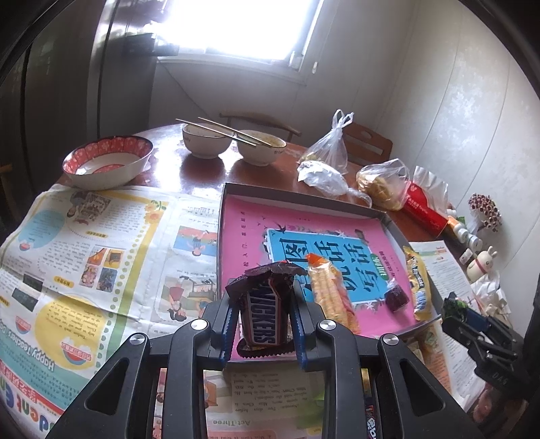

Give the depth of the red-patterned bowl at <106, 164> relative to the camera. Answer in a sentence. The red-patterned bowl at <106, 164> lies at roughly 298 mm from the camera.
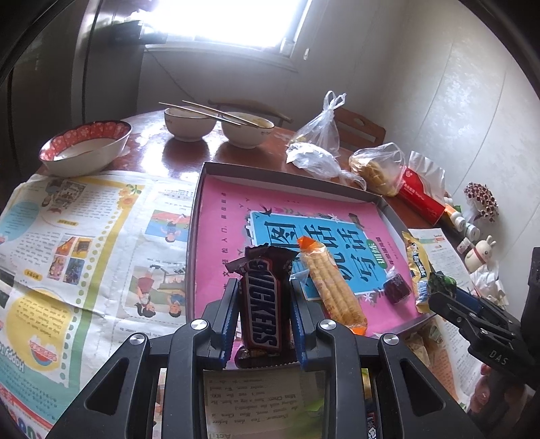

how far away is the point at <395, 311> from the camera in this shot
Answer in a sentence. The camera sees the point at <395, 311> at a depth of 189 mm.
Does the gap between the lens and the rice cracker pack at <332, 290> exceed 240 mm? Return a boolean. false
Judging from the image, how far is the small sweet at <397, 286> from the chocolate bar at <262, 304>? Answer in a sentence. As the crow flies, the small sweet at <397, 286> to the chocolate bar at <262, 304> is 171 mm.
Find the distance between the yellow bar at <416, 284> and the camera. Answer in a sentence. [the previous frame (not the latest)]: The yellow bar at <416, 284> appears at a camera distance of 230 mm.
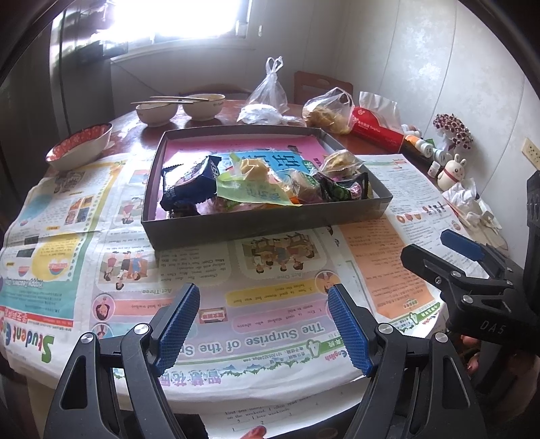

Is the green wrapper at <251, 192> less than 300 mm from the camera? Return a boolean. true
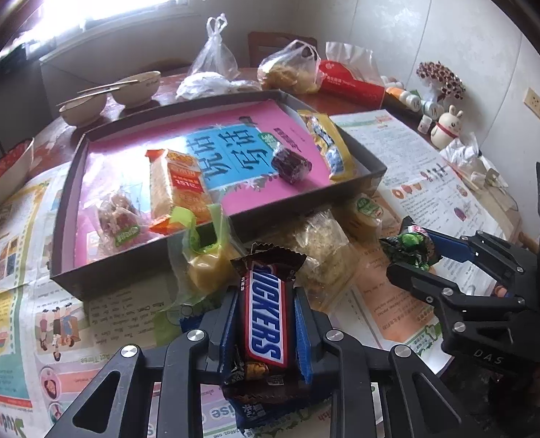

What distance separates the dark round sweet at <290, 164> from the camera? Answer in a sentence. In this image, the depth of the dark round sweet at <290, 164> is roughly 195 mm.
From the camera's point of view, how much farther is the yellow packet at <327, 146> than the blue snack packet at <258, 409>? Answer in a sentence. The depth gap between the blue snack packet at <258, 409> and the farther yellow packet at <327, 146> is 139 mm.
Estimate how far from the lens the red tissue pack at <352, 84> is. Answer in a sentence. The camera is separated from the red tissue pack at <352, 84> by 441 mm.
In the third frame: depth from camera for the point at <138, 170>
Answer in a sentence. The photo places the point at <138, 170> at a depth of 280 mm.
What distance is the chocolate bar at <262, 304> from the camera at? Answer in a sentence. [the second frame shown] Looking through the camera, the chocolate bar at <262, 304> is about 99 mm away.
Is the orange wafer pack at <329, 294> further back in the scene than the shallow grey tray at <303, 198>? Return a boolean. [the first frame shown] false
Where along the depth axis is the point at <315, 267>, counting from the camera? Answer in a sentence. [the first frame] The camera is separated from the point at <315, 267> by 206 mm.
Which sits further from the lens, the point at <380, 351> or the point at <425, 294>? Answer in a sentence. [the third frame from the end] In terms of distance to the camera, between the point at <425, 294> and the point at <380, 351> the larger belongs to the point at <425, 294>.
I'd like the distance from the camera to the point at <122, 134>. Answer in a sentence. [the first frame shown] Measured from the camera, the point at <122, 134> is 728 mm away.
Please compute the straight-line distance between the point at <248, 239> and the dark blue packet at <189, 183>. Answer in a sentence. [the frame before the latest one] Taking depth into account, the point at <248, 239> and the dark blue packet at <189, 183> are 83 mm apart.
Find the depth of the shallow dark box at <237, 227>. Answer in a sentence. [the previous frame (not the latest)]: The shallow dark box at <237, 227> is at a depth of 197 mm.
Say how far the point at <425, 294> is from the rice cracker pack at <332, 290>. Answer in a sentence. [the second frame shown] The point at <425, 294> and the rice cracker pack at <332, 290> sit about 153 mm from each other.
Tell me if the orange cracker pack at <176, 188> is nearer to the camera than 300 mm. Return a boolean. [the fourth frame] true
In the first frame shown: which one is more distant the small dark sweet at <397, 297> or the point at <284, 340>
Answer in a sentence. Comparing the small dark sweet at <397, 297> with the point at <284, 340>, the object at greater depth is the small dark sweet at <397, 297>.
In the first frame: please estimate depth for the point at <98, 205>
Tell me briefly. The point at <98, 205> is at a depth of 226 mm.
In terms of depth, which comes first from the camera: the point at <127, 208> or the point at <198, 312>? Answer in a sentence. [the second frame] Weighing the point at <127, 208> against the point at <198, 312> for camera distance, the nearer is the point at <198, 312>.
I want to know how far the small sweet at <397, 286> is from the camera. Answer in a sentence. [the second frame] The camera depth at the small sweet at <397, 286> is 188 mm.
